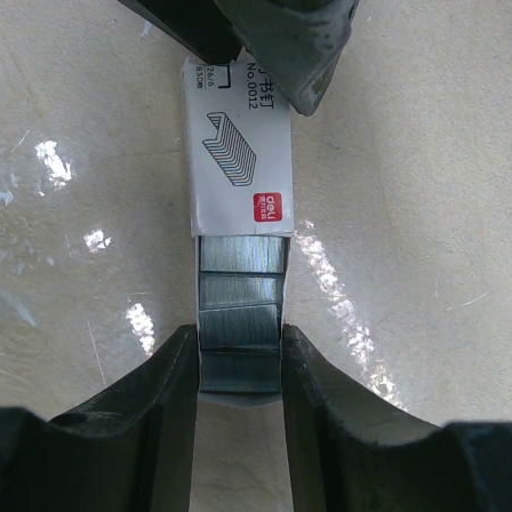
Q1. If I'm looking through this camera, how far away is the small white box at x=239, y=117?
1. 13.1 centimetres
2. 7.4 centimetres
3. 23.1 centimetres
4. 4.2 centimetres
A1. 1

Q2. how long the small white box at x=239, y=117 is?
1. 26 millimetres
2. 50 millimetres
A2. 2

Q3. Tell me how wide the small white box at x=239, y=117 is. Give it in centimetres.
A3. 3.0 centimetres

